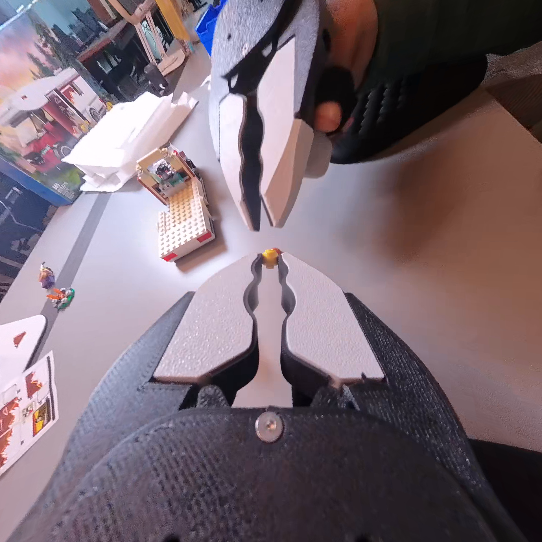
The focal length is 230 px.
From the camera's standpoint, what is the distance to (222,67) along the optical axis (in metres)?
0.150

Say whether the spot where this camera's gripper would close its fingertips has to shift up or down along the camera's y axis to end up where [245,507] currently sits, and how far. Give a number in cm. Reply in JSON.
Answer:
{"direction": "down", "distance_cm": 5.0}

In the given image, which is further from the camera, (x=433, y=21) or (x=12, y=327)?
(x=12, y=327)

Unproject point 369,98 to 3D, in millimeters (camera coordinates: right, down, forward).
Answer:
(111, -193, 254)

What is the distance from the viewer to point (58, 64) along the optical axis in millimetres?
450

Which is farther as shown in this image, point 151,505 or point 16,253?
point 16,253

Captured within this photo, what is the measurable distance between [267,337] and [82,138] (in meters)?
0.620

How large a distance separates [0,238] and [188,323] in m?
2.306

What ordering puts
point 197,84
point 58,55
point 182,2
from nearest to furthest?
1. point 58,55
2. point 197,84
3. point 182,2

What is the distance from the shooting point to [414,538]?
3.7cm

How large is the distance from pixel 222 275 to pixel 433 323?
144 millimetres

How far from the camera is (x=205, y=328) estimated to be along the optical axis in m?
0.078

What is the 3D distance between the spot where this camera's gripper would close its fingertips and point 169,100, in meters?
0.498

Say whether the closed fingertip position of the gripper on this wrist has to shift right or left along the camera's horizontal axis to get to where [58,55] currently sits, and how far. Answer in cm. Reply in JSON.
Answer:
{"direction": "left", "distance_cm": 41.9}

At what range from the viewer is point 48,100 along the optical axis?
17.62 inches

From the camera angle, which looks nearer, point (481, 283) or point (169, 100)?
point (481, 283)

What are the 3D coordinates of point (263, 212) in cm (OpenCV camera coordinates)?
(-0.9, -6.8, 26.4)

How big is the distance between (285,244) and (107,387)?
189mm

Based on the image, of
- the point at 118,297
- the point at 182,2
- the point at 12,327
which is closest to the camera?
the point at 118,297

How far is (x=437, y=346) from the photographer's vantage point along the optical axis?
14.6cm

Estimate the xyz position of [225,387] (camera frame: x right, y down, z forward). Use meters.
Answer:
(-0.014, 0.035, 0.069)

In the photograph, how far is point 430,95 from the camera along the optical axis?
8.85 inches

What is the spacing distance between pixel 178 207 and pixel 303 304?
268 mm

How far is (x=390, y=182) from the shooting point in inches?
8.54

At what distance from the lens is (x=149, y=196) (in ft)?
1.265

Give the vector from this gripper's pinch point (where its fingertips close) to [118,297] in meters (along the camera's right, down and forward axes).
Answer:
(-0.195, 0.044, 0.147)

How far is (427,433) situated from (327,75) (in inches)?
6.48
